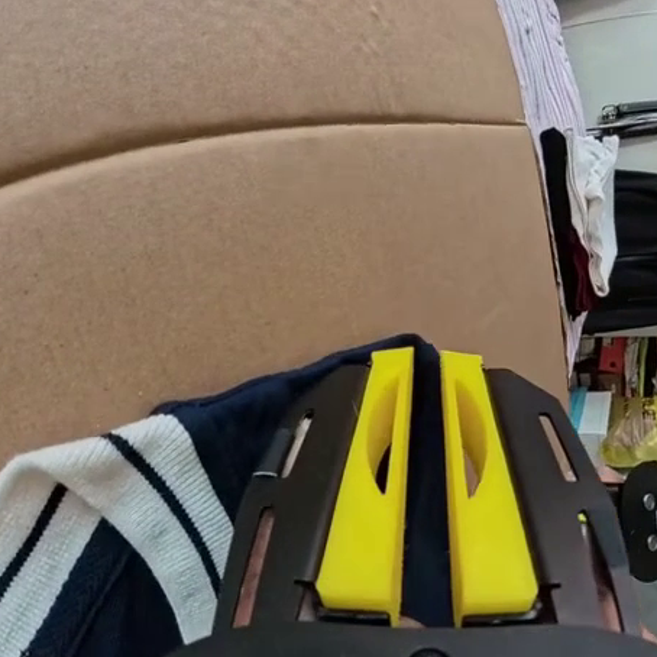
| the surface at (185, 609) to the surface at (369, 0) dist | 39 centimetres |
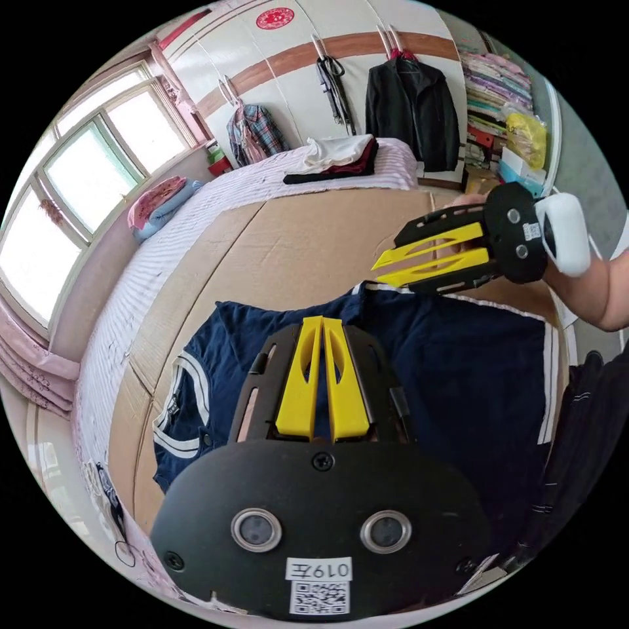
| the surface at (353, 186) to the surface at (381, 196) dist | 12 centimetres |
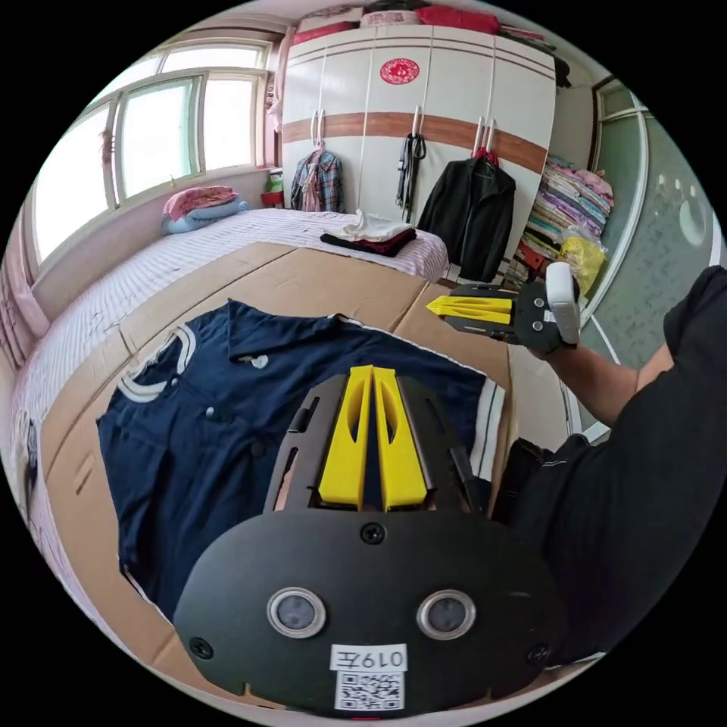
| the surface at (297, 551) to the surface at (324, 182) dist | 293 centimetres |
